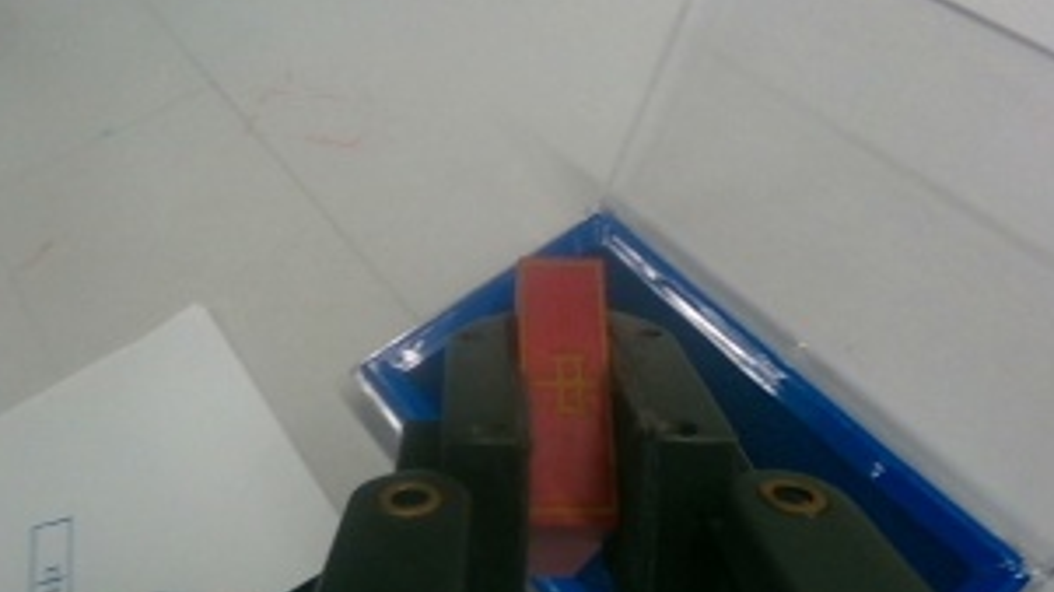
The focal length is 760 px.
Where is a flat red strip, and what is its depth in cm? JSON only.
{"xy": [562, 390], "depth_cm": 9.1}
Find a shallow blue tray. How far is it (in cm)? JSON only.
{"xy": [863, 443], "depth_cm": 17.1}
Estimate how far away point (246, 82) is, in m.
0.284
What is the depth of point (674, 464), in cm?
7.5
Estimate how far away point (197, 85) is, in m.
0.284
